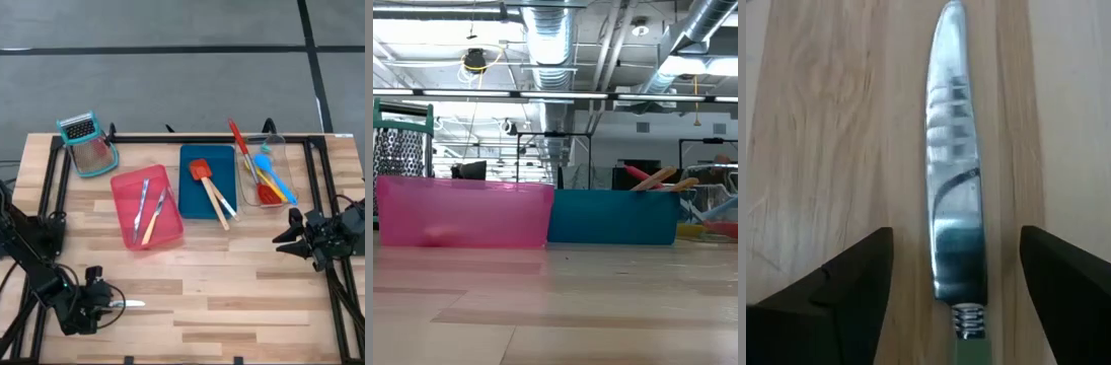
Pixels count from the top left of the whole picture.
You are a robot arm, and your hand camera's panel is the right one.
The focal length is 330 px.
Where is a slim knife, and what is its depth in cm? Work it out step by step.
Location: (955, 152)
Edges: (926, 184), (981, 182)
Size in pixels = √((981 − 926)² + (184 − 182)²) = 55 px
True size ≈ 1.9 cm
Depth = focal length × true size / size in pixels = 330 × 1.9 / 55 = 11.4 cm
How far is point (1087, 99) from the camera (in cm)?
13.2
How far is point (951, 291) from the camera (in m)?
0.106
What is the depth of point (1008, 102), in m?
0.128
